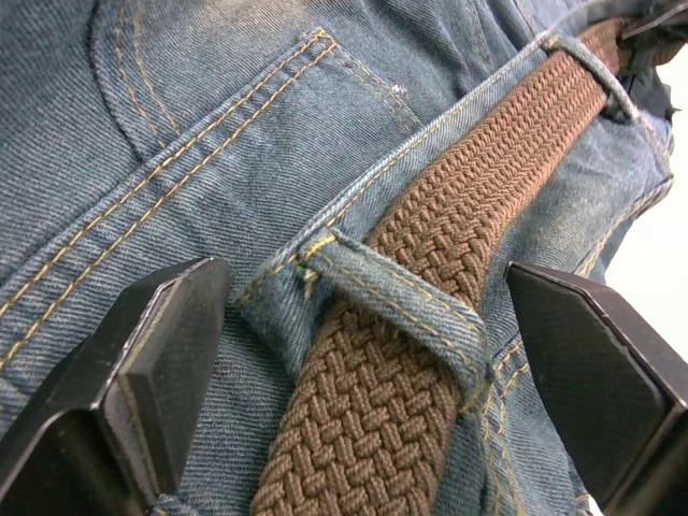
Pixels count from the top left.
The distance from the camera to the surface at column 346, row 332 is 4 inches.
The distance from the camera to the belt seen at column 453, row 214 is 4 inches.
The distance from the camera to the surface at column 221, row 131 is 4 inches.
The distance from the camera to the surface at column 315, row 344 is 4 inches.
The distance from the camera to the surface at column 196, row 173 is 4 inches.
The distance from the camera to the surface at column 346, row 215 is 4 inches.
